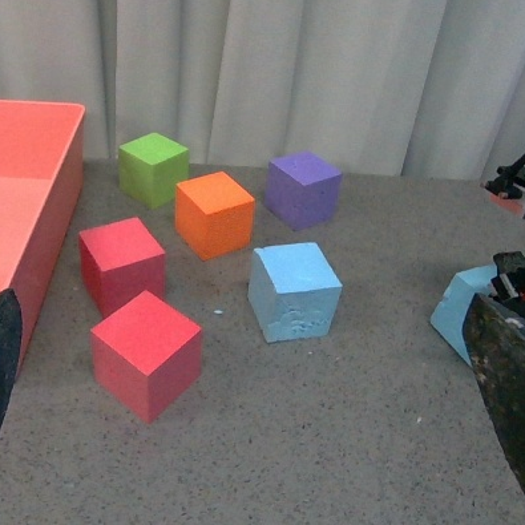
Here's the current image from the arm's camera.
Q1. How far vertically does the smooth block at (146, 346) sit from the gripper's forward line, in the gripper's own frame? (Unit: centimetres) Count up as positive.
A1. -20.3

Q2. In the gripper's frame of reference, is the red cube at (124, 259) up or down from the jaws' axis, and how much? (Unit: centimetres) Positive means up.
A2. -19.4

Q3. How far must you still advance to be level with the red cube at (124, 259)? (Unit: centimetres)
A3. 29.5

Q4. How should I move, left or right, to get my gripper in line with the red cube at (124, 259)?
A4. left

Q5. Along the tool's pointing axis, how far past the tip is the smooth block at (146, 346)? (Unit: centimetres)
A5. 20.0

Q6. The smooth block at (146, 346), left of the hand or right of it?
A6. left

